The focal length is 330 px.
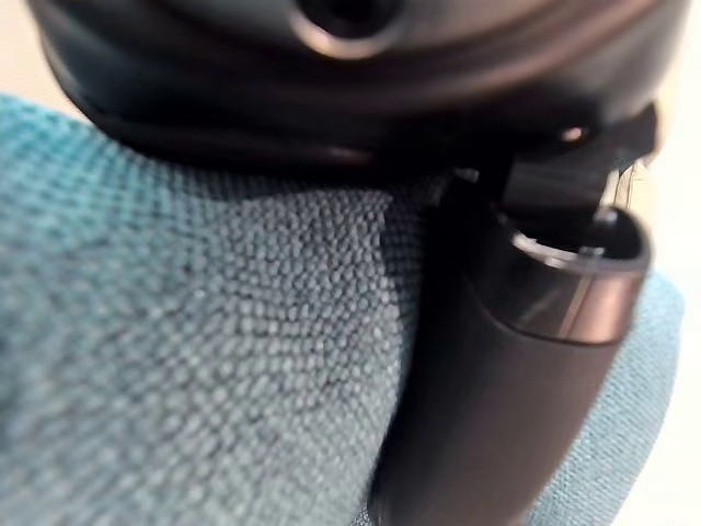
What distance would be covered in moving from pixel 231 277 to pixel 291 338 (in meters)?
0.01

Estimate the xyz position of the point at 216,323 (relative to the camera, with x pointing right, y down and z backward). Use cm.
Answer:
(-2.0, 0.6, -4.5)

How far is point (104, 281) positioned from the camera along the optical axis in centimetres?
3.9

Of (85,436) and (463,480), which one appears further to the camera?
(463,480)

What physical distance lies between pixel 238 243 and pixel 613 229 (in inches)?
2.47

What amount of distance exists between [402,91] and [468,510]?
2.90 inches

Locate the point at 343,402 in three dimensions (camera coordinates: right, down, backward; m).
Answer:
(-0.004, 0.021, -0.055)

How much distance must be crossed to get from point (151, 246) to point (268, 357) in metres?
0.02

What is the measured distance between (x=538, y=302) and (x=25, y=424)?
6.4 cm

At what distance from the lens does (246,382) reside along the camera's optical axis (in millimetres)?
46

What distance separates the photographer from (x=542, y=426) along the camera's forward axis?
0.186ft

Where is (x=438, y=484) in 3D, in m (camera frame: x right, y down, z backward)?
(0.014, 0.039, -0.062)

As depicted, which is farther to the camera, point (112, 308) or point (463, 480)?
point (463, 480)

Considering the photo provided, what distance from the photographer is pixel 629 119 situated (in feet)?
0.16

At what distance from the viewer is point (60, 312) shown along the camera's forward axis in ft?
0.12

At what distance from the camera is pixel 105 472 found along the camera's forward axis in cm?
3.7

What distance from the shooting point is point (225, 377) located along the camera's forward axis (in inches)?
1.76

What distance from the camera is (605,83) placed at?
0.04 meters

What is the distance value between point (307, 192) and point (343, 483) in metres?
0.05

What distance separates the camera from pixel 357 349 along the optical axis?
56 millimetres
